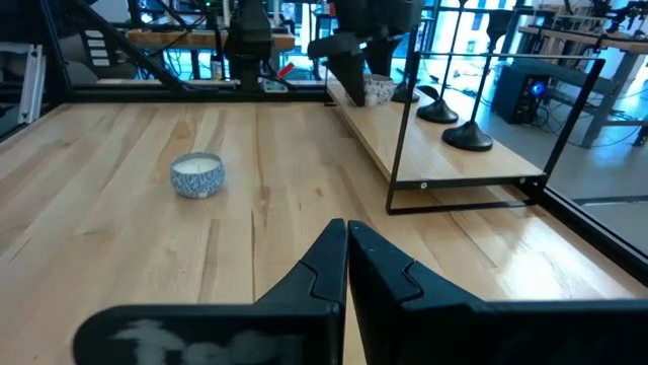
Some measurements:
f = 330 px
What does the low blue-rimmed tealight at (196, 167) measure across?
5.9 centimetres
